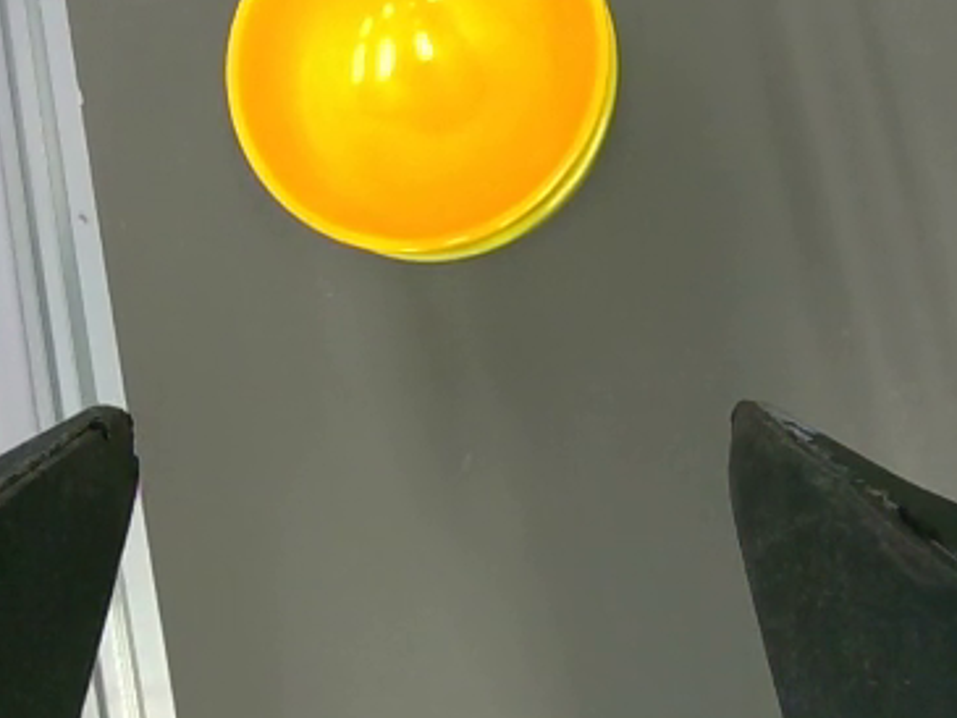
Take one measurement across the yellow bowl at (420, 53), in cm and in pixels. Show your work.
Real size ≈ 11.3 cm
Opposite edges: (226, 65), (614, 65)
Size in the image = 614 - 226 = 388 px
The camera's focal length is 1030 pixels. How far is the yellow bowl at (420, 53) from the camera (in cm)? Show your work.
Depth = focal length * real size / size in the image = 1030 * 11.3 / 388 = 30.0 cm
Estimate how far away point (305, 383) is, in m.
0.387
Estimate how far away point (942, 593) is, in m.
0.086
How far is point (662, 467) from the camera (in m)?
0.340
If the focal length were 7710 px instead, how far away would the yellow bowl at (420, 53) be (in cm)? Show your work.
Depth = focal length * real size / size in the image = 7710 * 11.3 / 388 = 224.5 cm
